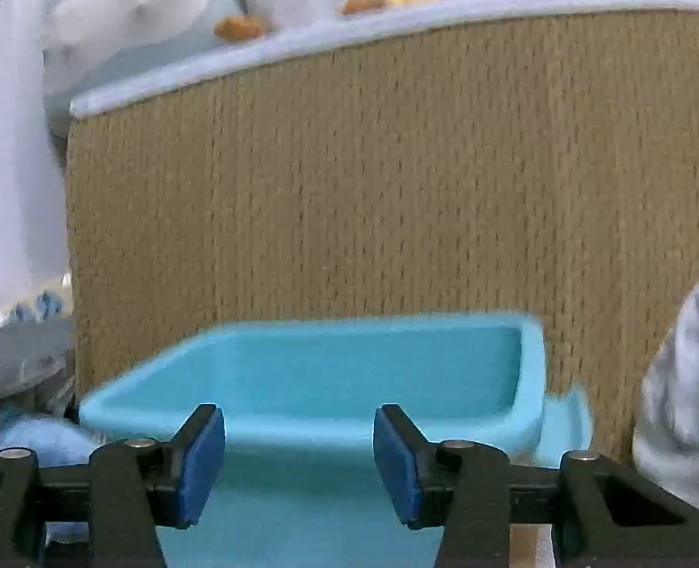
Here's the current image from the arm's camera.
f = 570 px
From this vantage point, how far off is the surface at <510, 340>? Answer in cm.
Answer: about 37.3 cm
depth of the surface at <287, 45>
Answer in cm.
Answer: about 51.8 cm
Distance from the surface at <510, 340> to the surface at <524, 363>? Answer in cm.
Answer: about 7.3 cm
how far away is the surface at <287, 45> from the surface at <184, 273>
Answer in cm.
Answer: about 25.4 cm
How far away does the surface at <524, 363> sit from the point where this was shot? Answer in cm.
Answer: about 30.1 cm
